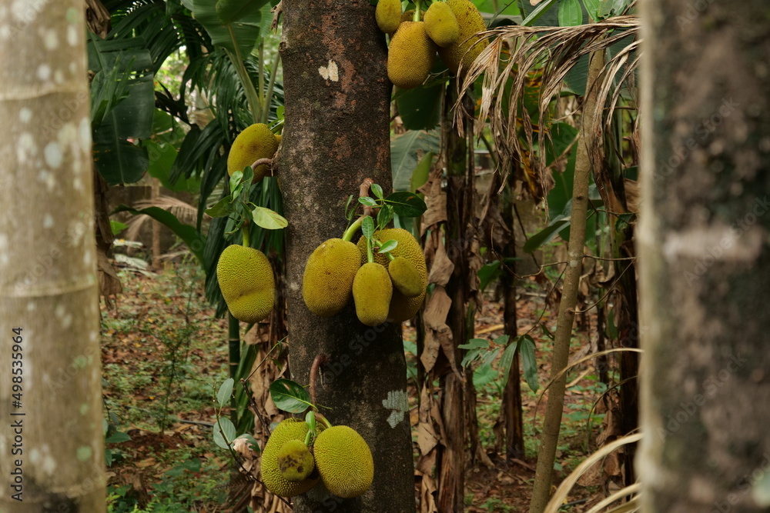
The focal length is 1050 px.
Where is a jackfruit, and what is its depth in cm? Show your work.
Location: (411, 254)
Endpoints: (392, 228), (410, 318)
Apparent size = √((410 - 392)² + (318 - 228)²) = 92 px
Physical size ≈ 27.4 cm
Depth = focal length · physical size / apparent size = 1050 · 27.4 / 92 = 312.7 cm
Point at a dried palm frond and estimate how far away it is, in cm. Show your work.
Location: (553, 72)
Endpoints: (457, 123), (637, 32)
Apparent size = √((637 - 457)² + (123 - 32)²) = 202 px
Physical size ≈ 64.8 cm
Depth = focal length · physical size / apparent size = 1050 · 64.8 / 202 = 336.8 cm
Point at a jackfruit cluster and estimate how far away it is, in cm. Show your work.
Location: (316, 461)
Endpoints: (262, 457), (373, 464)
Apparent size = √((373 - 262)² + (464 - 457)²) = 111 px
Physical size ≈ 31.2 cm
Depth = focal length · physical size / apparent size = 1050 · 31.2 / 111 = 295.1 cm
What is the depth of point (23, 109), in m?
2.253
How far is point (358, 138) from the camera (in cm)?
315.4
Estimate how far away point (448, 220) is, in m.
4.825
